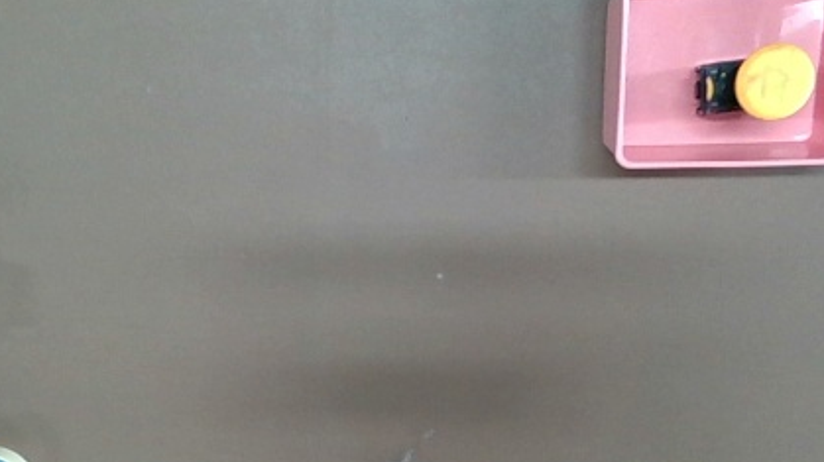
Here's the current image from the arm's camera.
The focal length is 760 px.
Query: If the pink bin @ (683, 12) had to go to where the yellow cap @ (775, 81) is, what would the move be in the camera's left/right, up/down and forward/back directions? (Unit: cm) Use signs: + is left and down and forward.
Result: -1.9, +6.3, -7.0
Query: Is the measured width of the yellow cap @ (775, 81) below 8.1 cm? True or false?
Result: True
